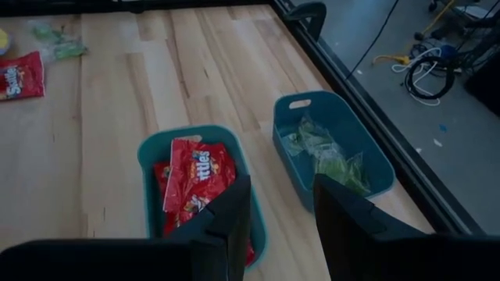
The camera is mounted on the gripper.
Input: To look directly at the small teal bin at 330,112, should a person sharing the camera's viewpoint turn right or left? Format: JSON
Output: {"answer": "right"}
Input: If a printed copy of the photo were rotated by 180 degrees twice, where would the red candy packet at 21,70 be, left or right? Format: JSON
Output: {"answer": "left"}
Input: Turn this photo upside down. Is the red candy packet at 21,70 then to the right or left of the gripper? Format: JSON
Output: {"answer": "right"}
